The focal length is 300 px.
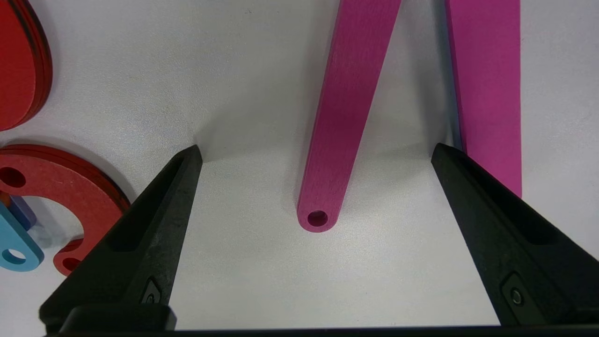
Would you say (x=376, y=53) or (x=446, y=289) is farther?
(x=446, y=289)

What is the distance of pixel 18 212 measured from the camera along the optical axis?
0.437ft

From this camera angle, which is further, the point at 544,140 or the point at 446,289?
the point at 446,289

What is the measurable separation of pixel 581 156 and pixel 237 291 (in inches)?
6.90

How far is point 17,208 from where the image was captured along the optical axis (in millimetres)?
133

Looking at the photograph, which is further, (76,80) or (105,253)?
(76,80)

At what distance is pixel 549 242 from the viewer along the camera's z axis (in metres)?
0.075

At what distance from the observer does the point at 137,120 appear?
0.119m

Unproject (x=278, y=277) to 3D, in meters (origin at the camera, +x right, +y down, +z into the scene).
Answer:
(-0.010, 0.060, 0.162)

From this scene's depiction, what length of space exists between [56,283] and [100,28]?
142mm

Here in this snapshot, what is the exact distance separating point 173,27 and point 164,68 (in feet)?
0.049

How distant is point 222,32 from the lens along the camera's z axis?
104 mm

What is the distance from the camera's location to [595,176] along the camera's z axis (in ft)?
0.432

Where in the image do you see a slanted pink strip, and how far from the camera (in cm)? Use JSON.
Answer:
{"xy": [346, 116], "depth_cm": 11.3}

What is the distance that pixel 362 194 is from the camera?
13.6 centimetres

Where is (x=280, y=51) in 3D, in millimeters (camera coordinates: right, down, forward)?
(-6, -41, 107)

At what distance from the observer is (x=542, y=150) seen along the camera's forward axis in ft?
0.412

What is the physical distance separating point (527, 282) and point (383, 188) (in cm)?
6.7
